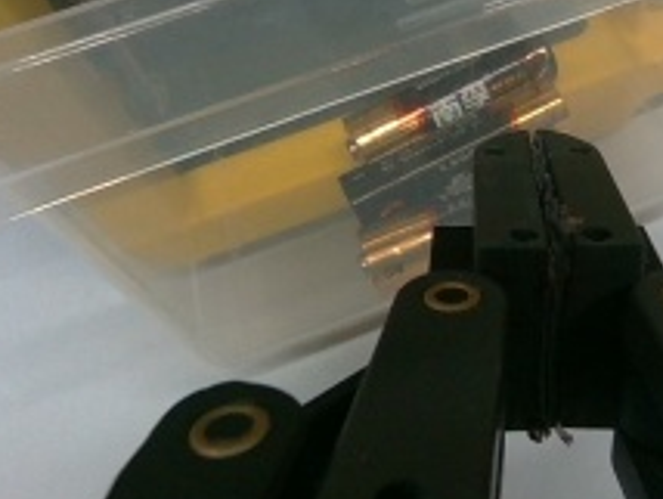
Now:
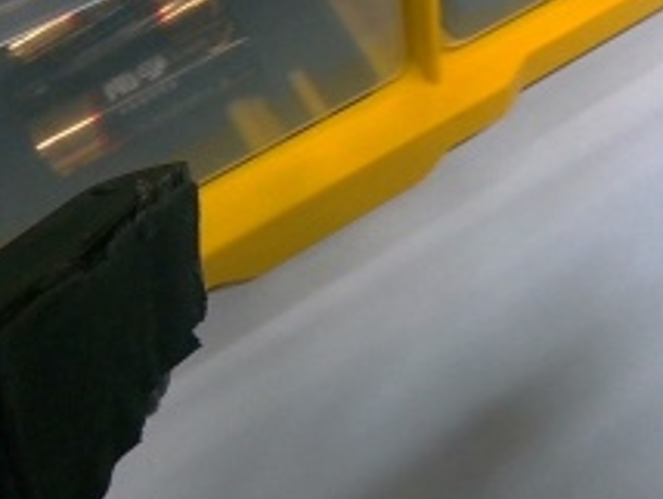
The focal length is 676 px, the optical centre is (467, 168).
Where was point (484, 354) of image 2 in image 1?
hidden
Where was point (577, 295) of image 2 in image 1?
out of view
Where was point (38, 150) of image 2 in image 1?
moved
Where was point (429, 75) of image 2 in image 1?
[632, 28]
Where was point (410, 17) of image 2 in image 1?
out of view
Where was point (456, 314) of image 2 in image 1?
hidden
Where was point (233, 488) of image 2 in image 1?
hidden
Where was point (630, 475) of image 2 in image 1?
out of view
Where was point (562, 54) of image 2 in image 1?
out of view
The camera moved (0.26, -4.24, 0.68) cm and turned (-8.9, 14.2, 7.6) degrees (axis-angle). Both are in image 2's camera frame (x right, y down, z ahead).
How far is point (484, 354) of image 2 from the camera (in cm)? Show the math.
Same point in image 1: hidden, so can't triangulate
Depth ≈ 15.3 cm
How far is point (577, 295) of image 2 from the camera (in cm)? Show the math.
Same point in image 1: out of view, so can't triangulate
Depth ≈ 16.0 cm
